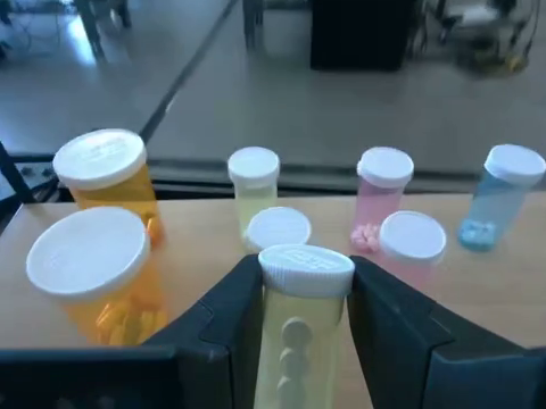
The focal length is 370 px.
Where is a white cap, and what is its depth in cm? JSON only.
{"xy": [90, 253], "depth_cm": 14.4}
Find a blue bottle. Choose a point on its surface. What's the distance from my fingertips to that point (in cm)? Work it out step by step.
Where the fingertips would meet: pixel (305, 272), depth ≈ 11.0 cm
Blue bottle: pixel (514, 166), depth ≈ 19.2 cm
Ahead = object depth - fingertip depth = 19.2 - 11.0 = 8.2 cm
Right of the fingertips ≈ 11.8 cm
Down from the fingertips ≈ -4.1 cm
Straight-line distance = sqrt(ahead^2 + right^2 + down^2) = sqrt(8.2^2 + 11.8^2 + (-4.1)^2) = 14.9 cm
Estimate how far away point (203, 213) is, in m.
0.26
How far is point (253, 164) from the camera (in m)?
0.20
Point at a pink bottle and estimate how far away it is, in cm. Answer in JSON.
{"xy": [386, 165], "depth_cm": 19.2}
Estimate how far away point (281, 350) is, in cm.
10.4
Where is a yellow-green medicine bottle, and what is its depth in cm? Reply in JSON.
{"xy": [307, 270], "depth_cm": 9.6}
